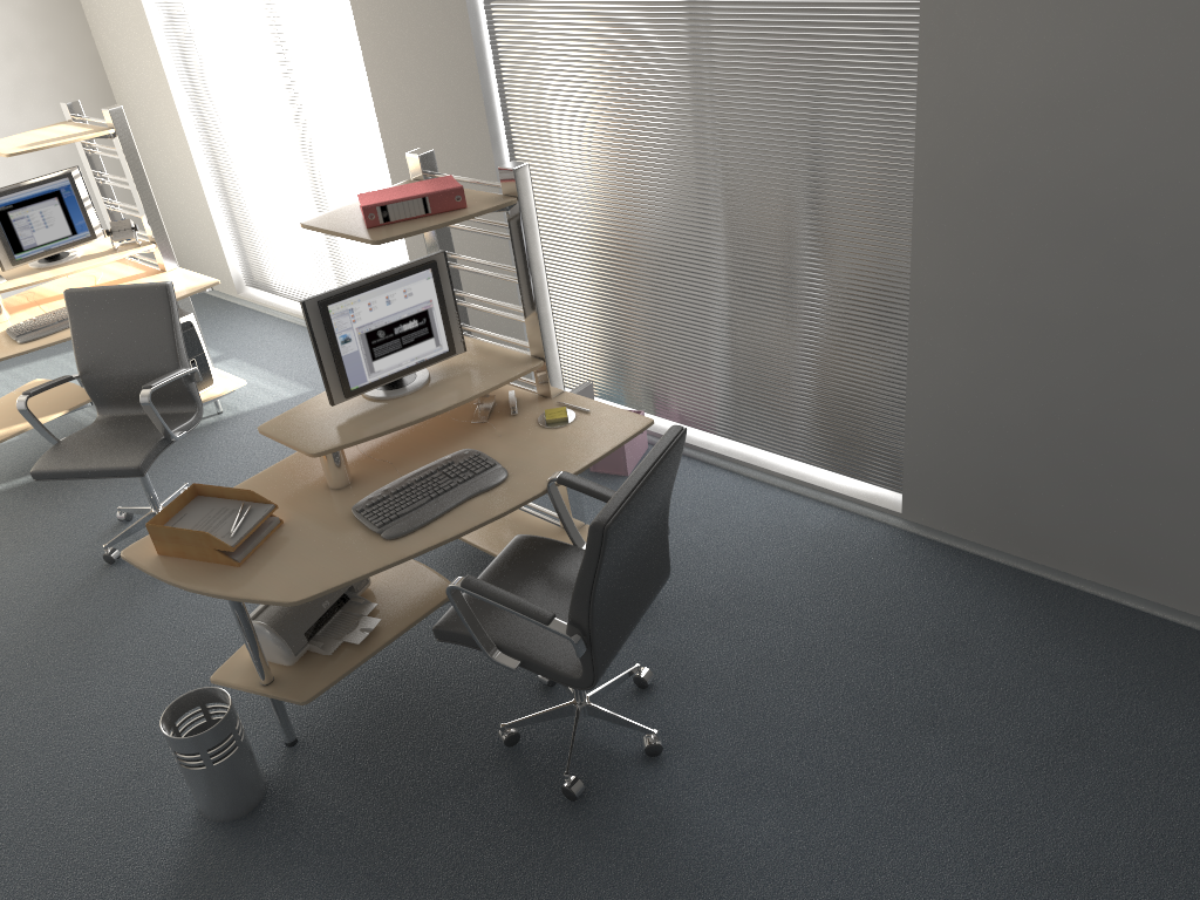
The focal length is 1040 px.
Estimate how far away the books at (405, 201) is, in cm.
335.5
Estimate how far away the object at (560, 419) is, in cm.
358.2
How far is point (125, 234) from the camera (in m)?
5.266
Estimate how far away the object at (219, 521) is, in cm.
316.1
